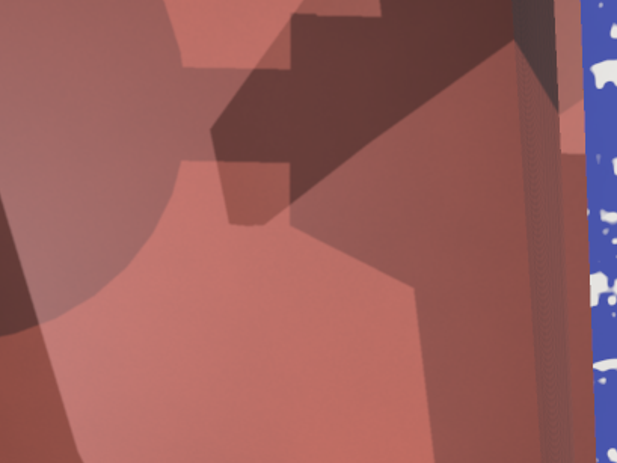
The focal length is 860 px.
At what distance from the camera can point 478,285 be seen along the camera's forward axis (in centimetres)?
14.9

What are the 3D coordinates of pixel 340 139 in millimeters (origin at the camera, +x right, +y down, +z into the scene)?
(5, -15, 142)

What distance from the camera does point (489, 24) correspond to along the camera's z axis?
132 mm

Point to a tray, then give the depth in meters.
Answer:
(237, 229), 0.150 meters

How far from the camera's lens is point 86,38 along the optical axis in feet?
0.46

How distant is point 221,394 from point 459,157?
63 mm

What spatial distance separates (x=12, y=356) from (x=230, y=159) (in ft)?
0.19

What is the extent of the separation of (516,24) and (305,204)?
4.5 cm

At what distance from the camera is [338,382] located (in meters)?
0.16

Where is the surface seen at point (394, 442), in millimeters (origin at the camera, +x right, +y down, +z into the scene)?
(16, 40, 163)

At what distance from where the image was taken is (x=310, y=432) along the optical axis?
164mm

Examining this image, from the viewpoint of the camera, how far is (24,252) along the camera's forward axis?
15.6cm

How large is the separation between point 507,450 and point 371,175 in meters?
0.06

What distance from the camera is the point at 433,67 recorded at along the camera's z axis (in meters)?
0.14

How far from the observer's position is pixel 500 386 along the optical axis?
0.512 ft
